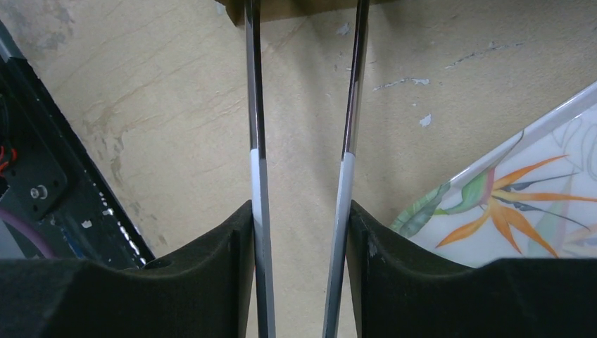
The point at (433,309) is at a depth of 5.2 centimetres.
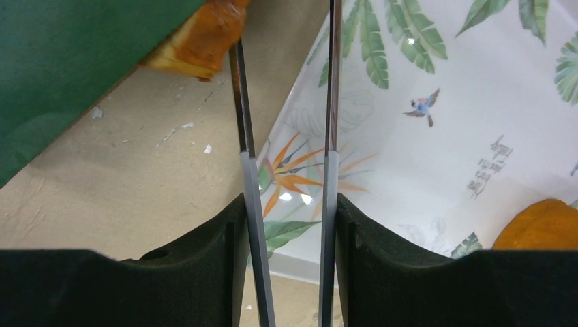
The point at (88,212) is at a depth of 20.6 centimetres.
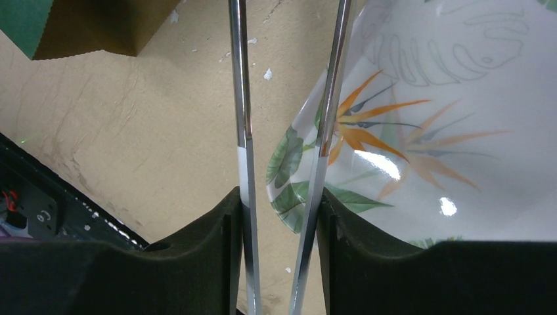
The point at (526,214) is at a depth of 15.4 centimetres.
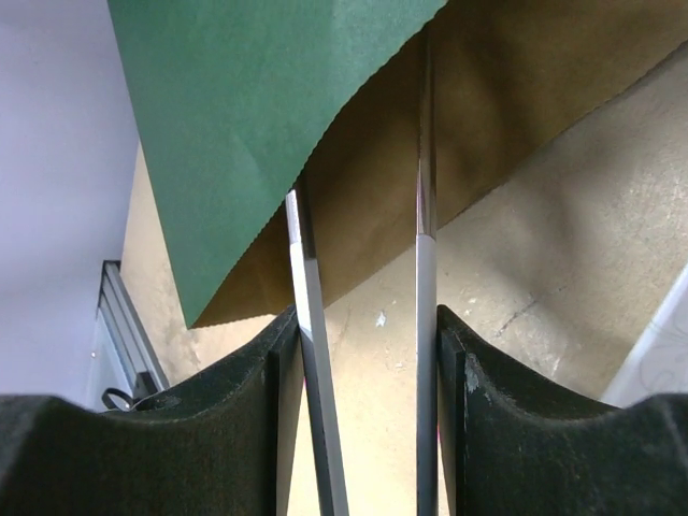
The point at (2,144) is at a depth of 49.8 centimetres.
